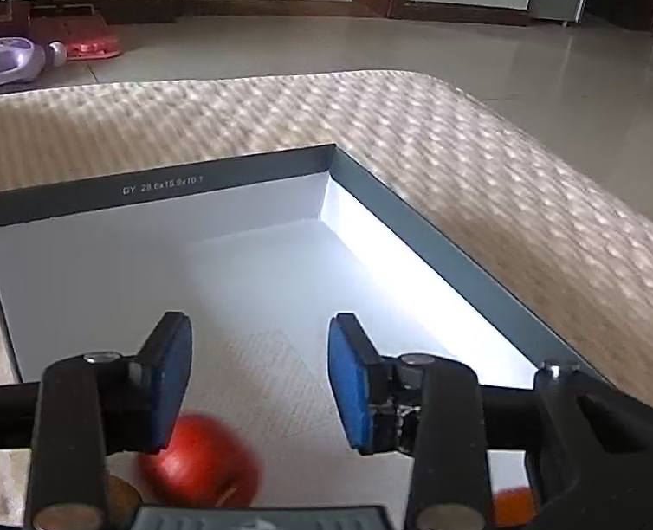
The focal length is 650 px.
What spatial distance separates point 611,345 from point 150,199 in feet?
0.762

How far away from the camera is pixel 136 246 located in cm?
28.7

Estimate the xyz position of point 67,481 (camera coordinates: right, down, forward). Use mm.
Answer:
(-29, 26, 67)

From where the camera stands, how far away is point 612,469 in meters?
0.070

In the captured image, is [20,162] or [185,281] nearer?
[185,281]

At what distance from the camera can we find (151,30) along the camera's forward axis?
1964mm

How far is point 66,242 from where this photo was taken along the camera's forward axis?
27.0 cm

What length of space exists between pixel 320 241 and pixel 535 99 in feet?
6.888

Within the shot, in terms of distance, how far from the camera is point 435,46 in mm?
2451

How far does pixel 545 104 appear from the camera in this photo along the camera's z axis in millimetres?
2168

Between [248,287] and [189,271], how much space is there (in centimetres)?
2.8

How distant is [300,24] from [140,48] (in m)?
0.741

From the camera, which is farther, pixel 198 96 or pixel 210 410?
pixel 198 96

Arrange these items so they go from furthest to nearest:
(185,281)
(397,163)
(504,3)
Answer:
(504,3), (397,163), (185,281)

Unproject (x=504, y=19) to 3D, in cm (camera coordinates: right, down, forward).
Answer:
(90.6, -118.6, 296.5)

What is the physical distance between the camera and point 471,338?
10.36 inches

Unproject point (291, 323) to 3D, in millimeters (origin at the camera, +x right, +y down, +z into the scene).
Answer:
(-14, 25, 272)

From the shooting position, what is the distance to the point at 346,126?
1.467 ft

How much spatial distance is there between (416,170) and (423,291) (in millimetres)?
148

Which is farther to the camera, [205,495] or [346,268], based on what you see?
[346,268]

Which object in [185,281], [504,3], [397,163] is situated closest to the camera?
[185,281]

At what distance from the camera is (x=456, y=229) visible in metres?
0.362

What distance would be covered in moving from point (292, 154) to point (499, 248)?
12.9 cm
